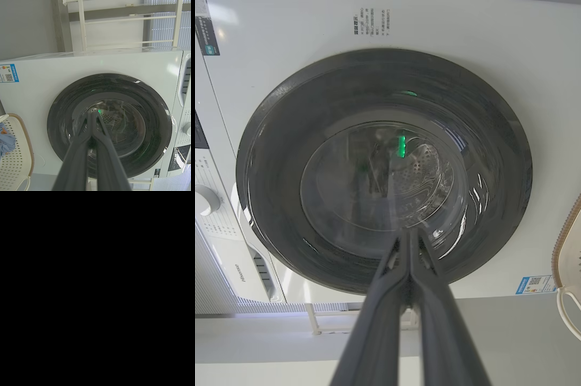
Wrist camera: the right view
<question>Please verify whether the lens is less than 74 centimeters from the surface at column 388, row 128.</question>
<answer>Yes</answer>
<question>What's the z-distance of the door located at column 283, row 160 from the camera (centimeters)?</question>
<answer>About 37.9 centimeters</answer>
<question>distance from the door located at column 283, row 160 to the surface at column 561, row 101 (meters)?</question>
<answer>About 0.400 meters</answer>
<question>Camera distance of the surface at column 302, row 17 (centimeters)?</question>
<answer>About 30.5 centimeters</answer>
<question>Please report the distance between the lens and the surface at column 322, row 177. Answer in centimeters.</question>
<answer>About 43.5 centimeters</answer>
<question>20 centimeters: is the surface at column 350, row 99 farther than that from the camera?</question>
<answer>Yes</answer>
